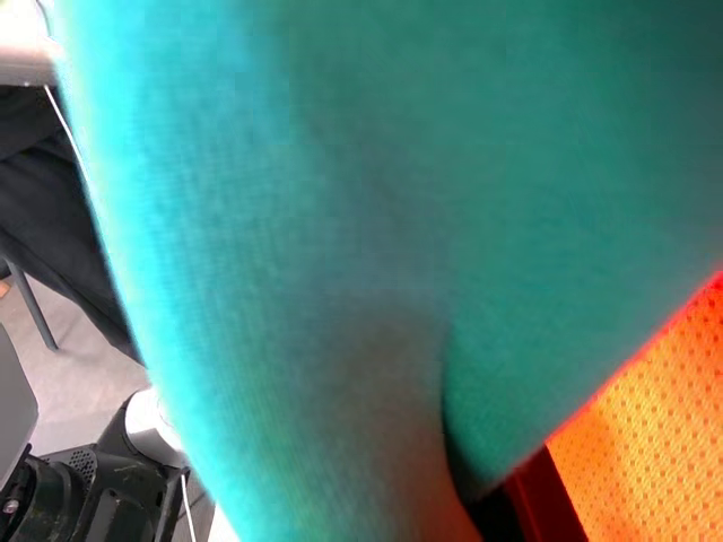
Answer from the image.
- Where along the depth axis is the surface at (119, 499), counting from the camera? Roughly is fine. Reply in plain English.
- The surface at (119, 499) sits 36 cm from the camera.
- Where along the depth axis is the surface at (208, 185), counting from the camera? Roughly is fine. Reply in plain English.
- The surface at (208, 185) sits 5 cm from the camera.
- Where along the depth axis is the surface at (484, 410), counting from the camera? Roughly is fine. Reply in plain English.
- The surface at (484, 410) sits 6 cm from the camera.
- Where along the depth axis is the surface at (124, 409), counting from the camera? Roughly is fine. Reply in plain English.
- The surface at (124, 409) sits 41 cm from the camera.
- Where along the depth axis is the surface at (339, 355), counting from the camera? Roughly is fine. Reply in plain English.
- The surface at (339, 355) sits 5 cm from the camera.
- Where along the depth axis is the surface at (237, 337), counting from the camera? Roughly is fine. Reply in plain English.
- The surface at (237, 337) sits 5 cm from the camera.
- Report the depth value at the surface at (400, 287). Roughly is fine. Reply in plain English.
- The surface at (400, 287) is at a depth of 5 cm.
- What is the Euclidean distance between the surface at (124, 409) and the surface at (237, 337)? Roughly is fine. Reply in plain English.
- The estimated distance from the surface at (237, 337) to the surface at (124, 409) is 43 cm.
